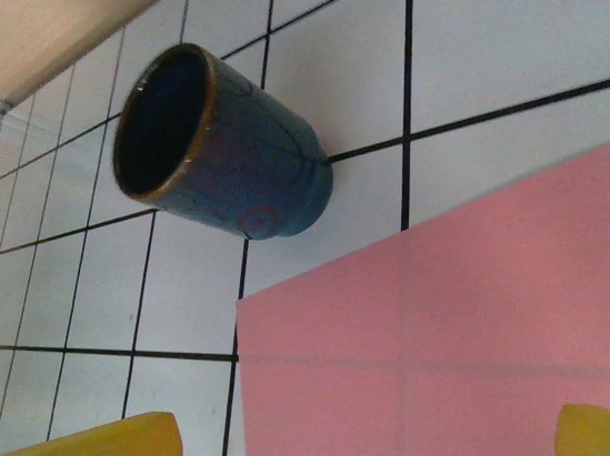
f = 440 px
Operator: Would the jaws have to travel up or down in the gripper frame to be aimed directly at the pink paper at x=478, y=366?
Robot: Down
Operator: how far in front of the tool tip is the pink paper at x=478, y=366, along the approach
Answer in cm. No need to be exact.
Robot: 6cm
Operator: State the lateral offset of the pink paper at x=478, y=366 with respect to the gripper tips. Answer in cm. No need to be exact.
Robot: Right by 4cm
